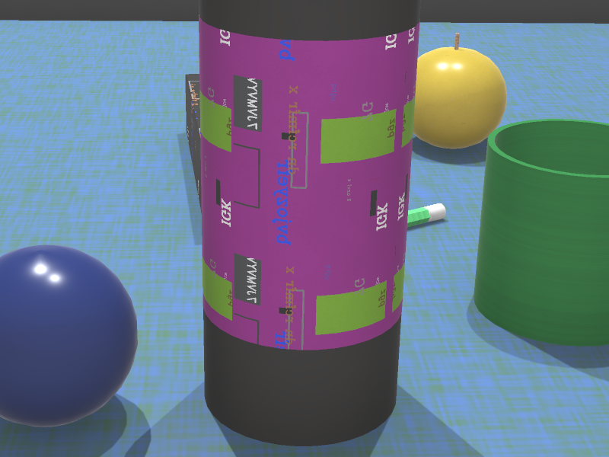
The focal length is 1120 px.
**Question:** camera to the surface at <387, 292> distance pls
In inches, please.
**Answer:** Around 15.8in.

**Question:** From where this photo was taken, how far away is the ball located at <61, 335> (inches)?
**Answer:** Around 15.0in.

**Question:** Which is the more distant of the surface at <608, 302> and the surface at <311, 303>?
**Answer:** The surface at <608, 302>.

